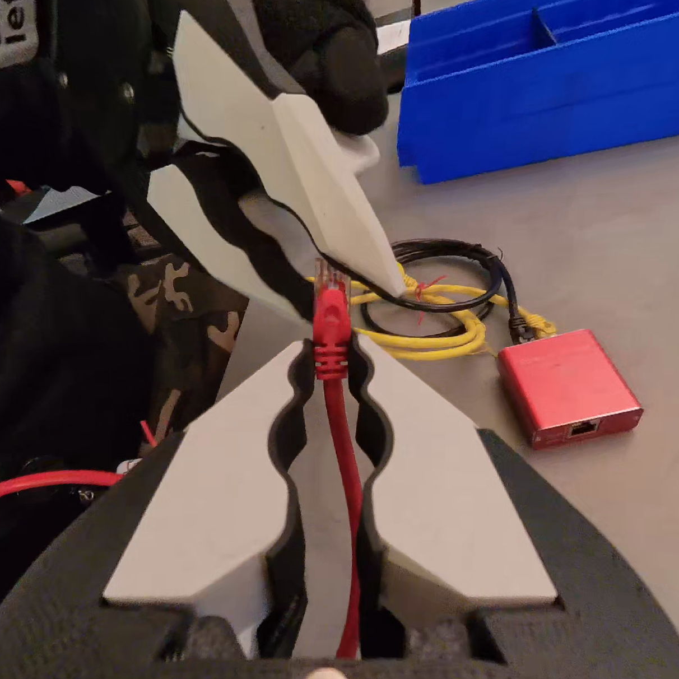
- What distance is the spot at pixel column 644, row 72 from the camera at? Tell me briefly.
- Along the camera's viewing axis, the spot at pixel column 644, row 72 is 408 mm out.
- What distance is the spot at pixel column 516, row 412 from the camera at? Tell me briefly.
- Along the camera's viewing axis, the spot at pixel column 516, row 412 is 286 mm out.
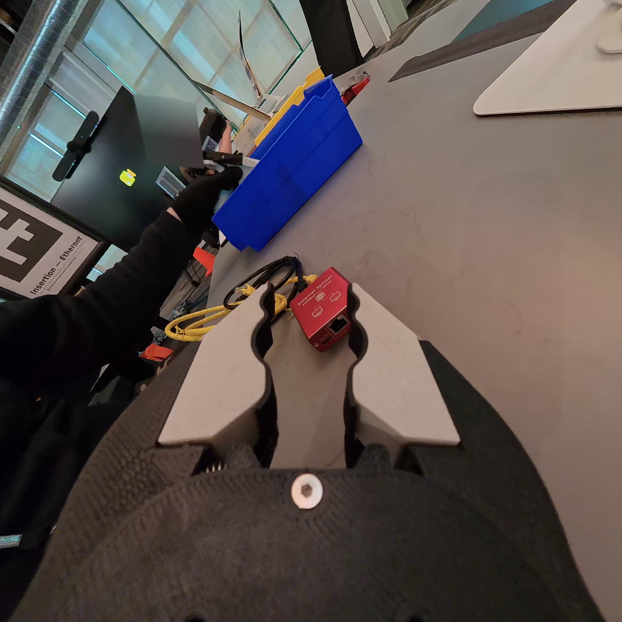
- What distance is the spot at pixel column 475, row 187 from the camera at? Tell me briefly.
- Along the camera's viewing axis, the spot at pixel column 475, row 187 is 212 mm out.
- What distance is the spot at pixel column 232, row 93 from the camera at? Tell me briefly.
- Along the camera's viewing axis, the spot at pixel column 232, row 93 is 4173 mm out.
